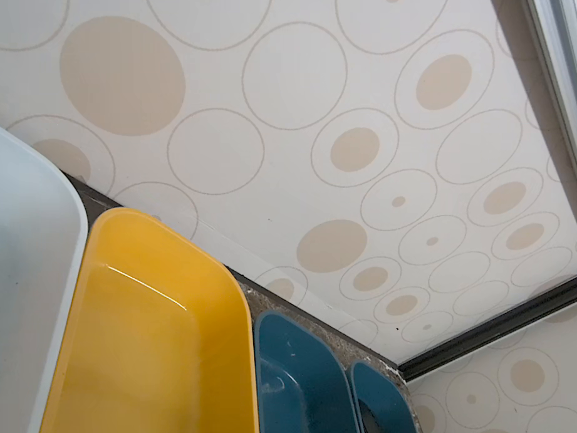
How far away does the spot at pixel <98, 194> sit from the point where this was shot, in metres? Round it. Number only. 0.45
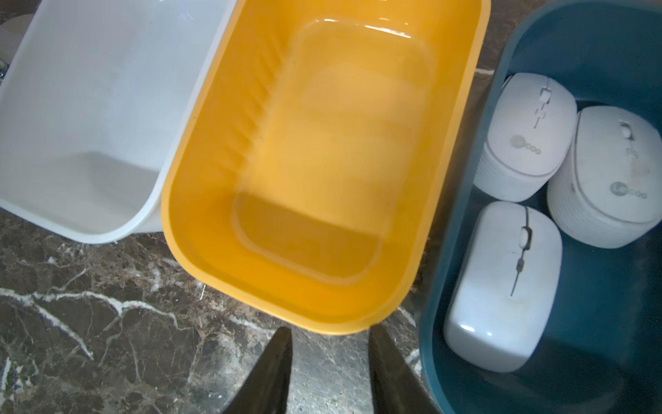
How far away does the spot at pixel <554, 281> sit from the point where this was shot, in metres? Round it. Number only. 0.16
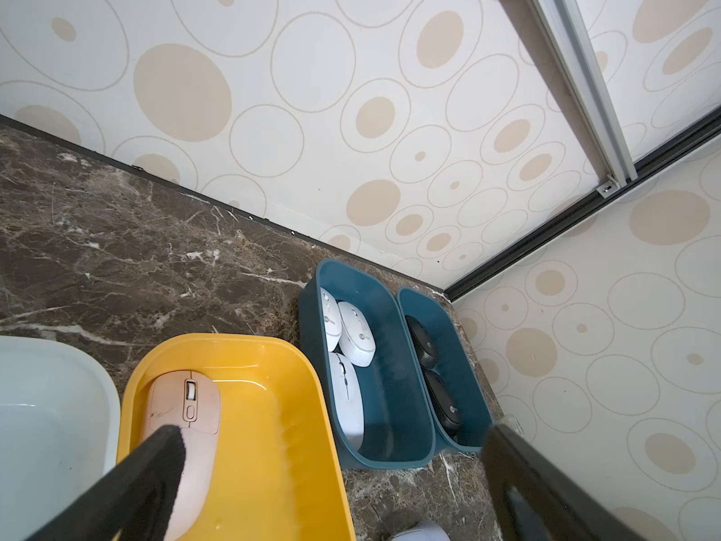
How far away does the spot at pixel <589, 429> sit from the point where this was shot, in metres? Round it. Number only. 0.65
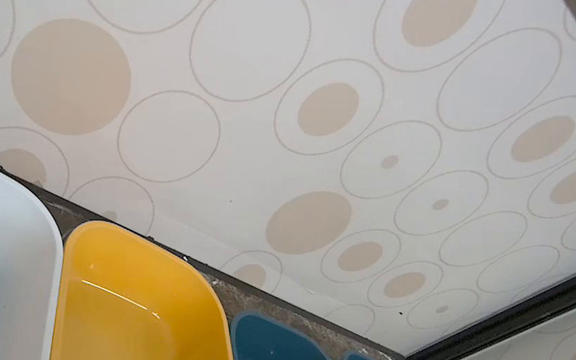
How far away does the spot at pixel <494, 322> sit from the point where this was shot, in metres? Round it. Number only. 0.87
